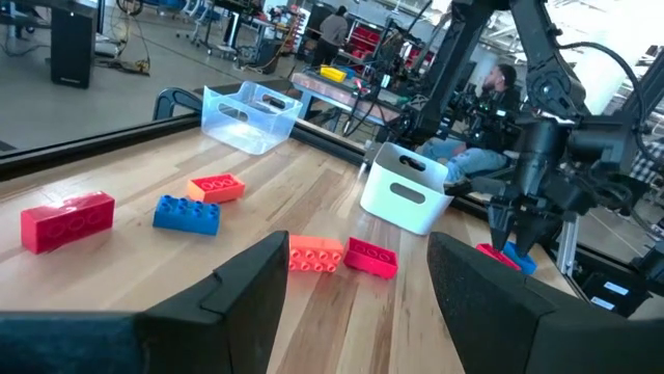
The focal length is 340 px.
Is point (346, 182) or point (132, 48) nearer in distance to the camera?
point (346, 182)

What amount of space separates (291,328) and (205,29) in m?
5.11

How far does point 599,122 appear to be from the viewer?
17.65 inches

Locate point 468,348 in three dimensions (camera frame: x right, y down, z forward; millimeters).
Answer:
(33, 39, 83)

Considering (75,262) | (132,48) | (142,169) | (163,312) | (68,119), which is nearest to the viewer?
(163,312)

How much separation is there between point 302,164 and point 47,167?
1.244 feet

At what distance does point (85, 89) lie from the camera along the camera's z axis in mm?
2716

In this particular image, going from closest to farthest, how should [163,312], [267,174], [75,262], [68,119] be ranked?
[163,312] → [75,262] → [267,174] → [68,119]

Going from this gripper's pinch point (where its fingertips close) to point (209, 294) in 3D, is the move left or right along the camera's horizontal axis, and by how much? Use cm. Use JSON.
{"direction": "left", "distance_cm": 3.5}

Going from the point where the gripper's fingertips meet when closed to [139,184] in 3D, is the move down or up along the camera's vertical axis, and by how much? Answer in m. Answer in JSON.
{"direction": "up", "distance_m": 0.026}

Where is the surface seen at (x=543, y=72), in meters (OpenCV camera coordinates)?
(0.300, -0.170, 0.479)

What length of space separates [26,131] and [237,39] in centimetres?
301.9

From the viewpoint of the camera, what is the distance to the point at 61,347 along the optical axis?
0.116ft

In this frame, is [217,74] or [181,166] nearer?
[181,166]

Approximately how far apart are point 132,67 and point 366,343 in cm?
390.8

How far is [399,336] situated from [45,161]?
413 mm

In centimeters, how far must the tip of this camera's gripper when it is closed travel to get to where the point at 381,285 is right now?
30.1

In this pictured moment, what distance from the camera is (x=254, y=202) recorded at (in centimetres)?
45.9

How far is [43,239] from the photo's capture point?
0.27m

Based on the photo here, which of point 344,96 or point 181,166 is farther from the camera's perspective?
point 344,96

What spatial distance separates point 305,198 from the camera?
52.0 cm

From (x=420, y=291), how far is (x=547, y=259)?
40.3 cm

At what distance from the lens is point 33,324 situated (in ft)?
0.11

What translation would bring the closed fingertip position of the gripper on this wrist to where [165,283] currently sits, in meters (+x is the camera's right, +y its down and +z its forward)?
(-0.153, 0.059, 0.172)

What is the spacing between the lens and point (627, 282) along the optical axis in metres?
0.72

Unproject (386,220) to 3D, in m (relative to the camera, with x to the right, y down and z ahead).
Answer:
(0.085, 0.050, 0.552)

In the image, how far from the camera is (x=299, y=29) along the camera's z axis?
4.14 metres
